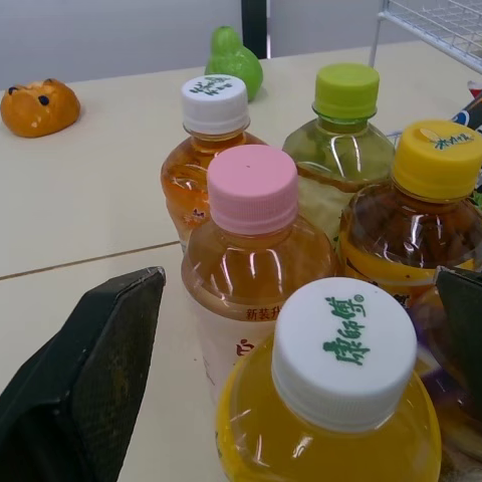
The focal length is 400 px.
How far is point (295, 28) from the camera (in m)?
0.756
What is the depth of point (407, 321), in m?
0.081
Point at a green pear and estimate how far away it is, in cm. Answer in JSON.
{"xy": [231, 59], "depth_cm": 48.5}
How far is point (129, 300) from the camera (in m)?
0.077
